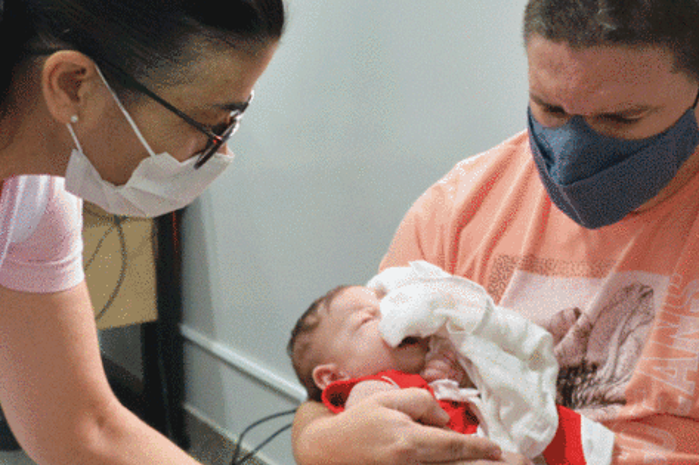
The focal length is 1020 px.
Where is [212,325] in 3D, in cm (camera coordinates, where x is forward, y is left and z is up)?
(330, 45, -30)

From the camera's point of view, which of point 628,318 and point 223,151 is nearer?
point 223,151

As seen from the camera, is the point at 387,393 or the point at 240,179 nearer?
the point at 387,393

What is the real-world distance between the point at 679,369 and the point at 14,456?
8.23 feet

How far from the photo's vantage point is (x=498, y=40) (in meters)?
2.18

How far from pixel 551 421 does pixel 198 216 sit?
212 cm

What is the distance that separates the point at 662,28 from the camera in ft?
4.31

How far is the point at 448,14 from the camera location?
230 cm

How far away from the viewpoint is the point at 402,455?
1286 mm

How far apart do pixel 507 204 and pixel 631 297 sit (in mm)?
255

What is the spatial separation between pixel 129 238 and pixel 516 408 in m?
1.99

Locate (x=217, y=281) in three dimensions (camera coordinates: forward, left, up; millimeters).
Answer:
(3254, 423, -156)

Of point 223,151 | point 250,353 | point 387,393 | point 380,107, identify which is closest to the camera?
point 223,151

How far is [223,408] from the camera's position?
3268 millimetres

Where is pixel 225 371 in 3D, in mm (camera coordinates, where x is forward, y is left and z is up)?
(3239, 398, -446)

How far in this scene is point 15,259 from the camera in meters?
1.24

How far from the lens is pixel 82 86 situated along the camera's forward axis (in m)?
1.00

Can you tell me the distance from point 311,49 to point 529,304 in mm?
1426

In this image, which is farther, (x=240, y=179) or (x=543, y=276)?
(x=240, y=179)

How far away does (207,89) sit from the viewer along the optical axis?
1.04 metres

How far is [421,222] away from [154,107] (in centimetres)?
72

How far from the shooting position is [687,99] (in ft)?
4.43

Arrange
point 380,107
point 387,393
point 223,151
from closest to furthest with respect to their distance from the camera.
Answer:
1. point 223,151
2. point 387,393
3. point 380,107
